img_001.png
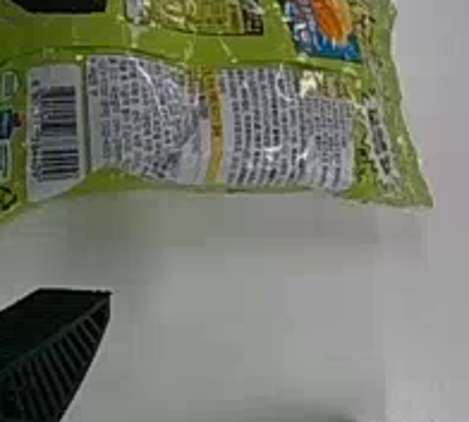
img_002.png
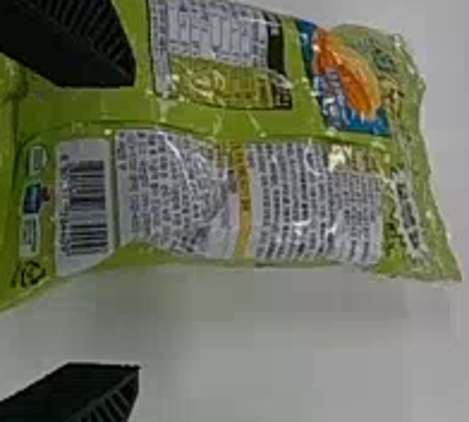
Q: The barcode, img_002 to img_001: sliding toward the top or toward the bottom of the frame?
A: toward the top
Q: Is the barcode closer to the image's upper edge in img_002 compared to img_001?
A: no
